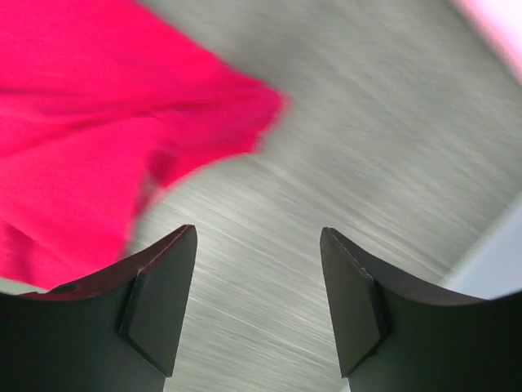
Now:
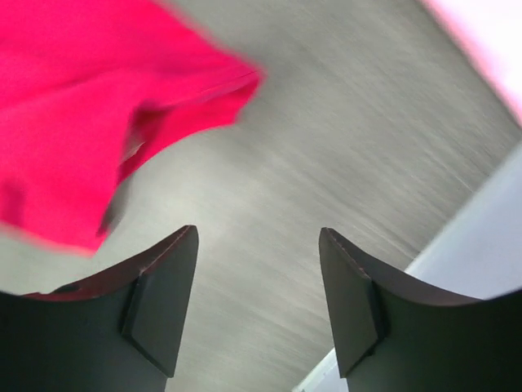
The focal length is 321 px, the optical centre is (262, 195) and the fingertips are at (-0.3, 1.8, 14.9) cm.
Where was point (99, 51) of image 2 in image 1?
[108, 87]
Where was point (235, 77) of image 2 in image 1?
[258, 104]
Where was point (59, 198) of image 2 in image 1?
[72, 244]
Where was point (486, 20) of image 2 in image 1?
out of view
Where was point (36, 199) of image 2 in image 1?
[46, 247]
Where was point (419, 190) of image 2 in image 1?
[450, 207]
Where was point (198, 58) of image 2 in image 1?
[218, 86]
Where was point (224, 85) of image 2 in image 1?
[245, 112]
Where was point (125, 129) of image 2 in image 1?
[140, 167]
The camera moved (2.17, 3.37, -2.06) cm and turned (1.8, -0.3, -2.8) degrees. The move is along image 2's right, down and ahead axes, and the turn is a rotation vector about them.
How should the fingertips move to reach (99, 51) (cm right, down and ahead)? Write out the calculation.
In image 1: (108, 87)
Lens distortion: small
Without the rotation = (108, 87) rotated by (-1.8, 0.3, 2.8) degrees = (117, 91)
Shift in y = 91 − 51 = 40 px
Pixels from centre = 91 − 195 = -104 px
Depth = (focal length × move down − pixels from centre × move ahead) / shift = (321 × 3.37 − (-104) × (-2.06)) / 40 = (1081.77 − 214.24) / 40 = 867.53 / 40 = 21.7 cm
Right of the camera ≈ -11.2 cm
Down from the camera ≈ -9.8 cm
Offset = (right, down, depth) − fingertips = (-11.2, -9.8, 21.7) − (-0.3, 1.8, 14.9) = (-10.9, -11.6, 6.8) cm
Is that point where the fingertips would close? no
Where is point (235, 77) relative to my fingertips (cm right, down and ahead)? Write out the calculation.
In image 1: (258, 104)
Lens distortion: small
Without the rotation = (258, 104) rotated by (-1.8, 0.3, 2.8) degrees = (264, 115)
Shift in y = 115 − 77 = 38 px
Pixels from centre = 115 − 195 = -80 px
Depth = (focal length × move down − pixels from centre × move ahead) / shift = (321 × 3.37 − (-80) × (-2.06)) / 38 = (1081.77 − 164.8) / 38 = 916.97 / 38 = 24.1 cm
Right of the camera = (x − centre x) × depth / focal length = (235 − 262) × 24.1 / 321 = -2.0 cm
Down from the camera = (y − centre y) × depth / focal length = (77 − 195) × 24.1 / 321 = -8.9 cm
Offset = (right, down, depth) − fingertips = (-2.0, -8.9, 24.1) − (-0.3, 1.8, 14.9) = (-1.7, -10.7, 9.2) cm
Is that point where the fingertips would close? no
